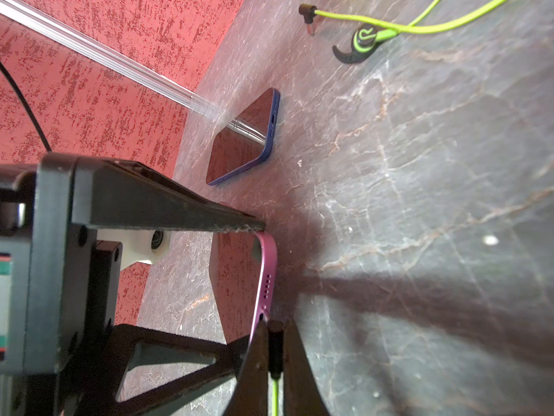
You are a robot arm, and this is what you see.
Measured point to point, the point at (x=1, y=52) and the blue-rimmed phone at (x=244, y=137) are 0.69 m apart.
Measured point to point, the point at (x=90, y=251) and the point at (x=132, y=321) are 0.59 m apart.
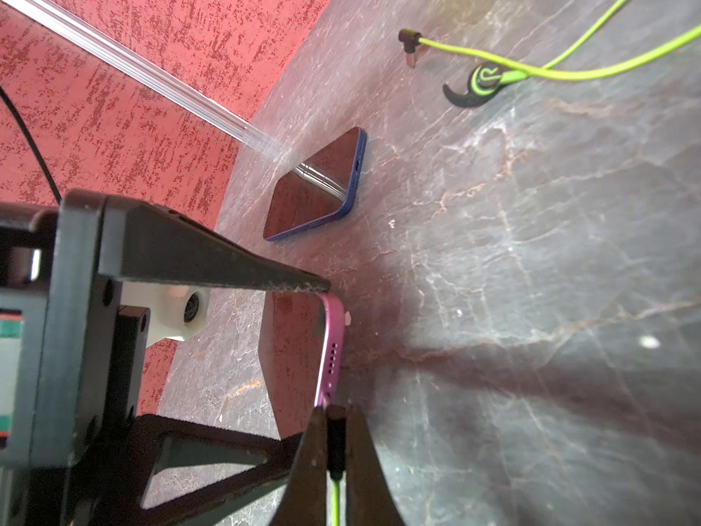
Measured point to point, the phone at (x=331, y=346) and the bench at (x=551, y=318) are 0.07 m apart.
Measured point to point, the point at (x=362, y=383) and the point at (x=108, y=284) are 0.12 m apart.
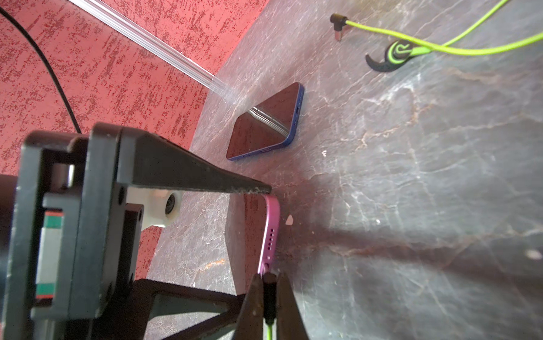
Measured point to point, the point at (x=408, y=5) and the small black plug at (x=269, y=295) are 0.20 m apart.
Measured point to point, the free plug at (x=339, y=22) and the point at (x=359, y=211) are 0.16 m apart.
